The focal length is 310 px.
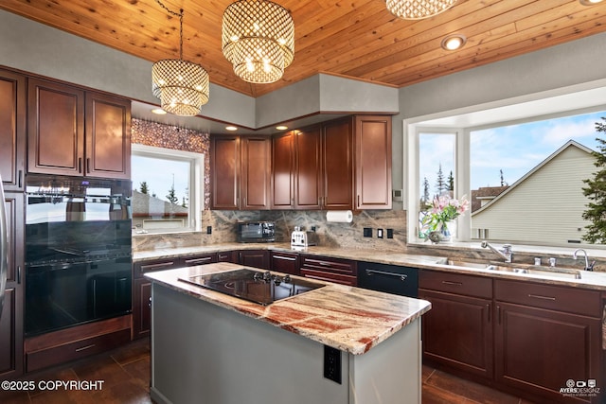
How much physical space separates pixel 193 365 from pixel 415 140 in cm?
300

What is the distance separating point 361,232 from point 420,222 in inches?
26.9

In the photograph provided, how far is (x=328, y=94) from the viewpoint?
10.7 feet

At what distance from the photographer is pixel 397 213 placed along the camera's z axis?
11.2ft

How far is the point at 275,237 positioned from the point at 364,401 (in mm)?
3434

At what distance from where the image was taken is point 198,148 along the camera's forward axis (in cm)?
407

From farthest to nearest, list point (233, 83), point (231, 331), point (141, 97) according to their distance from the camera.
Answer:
point (233, 83) → point (141, 97) → point (231, 331)

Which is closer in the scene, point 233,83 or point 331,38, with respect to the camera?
point 331,38

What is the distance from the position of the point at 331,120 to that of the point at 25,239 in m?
3.00

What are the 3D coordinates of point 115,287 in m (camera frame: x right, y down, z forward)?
(-1.69, 0.77, 2.81)

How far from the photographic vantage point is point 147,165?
370 cm

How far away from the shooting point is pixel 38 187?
2414 mm

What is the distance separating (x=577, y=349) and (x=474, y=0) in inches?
94.1

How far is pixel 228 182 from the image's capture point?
4.13 m

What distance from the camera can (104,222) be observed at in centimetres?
276

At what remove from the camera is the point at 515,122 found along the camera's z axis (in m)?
3.08

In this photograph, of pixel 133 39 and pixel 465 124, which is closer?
pixel 133 39

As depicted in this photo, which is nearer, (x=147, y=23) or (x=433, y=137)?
(x=147, y=23)

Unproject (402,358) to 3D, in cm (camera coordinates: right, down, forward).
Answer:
(46, 72, 143)

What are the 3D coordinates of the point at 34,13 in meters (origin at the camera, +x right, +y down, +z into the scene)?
(-1.98, -1.39, 2.30)

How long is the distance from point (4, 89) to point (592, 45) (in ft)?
14.5

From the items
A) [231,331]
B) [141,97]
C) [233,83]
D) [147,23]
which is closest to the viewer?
[231,331]

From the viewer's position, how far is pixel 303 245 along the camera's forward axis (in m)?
3.86
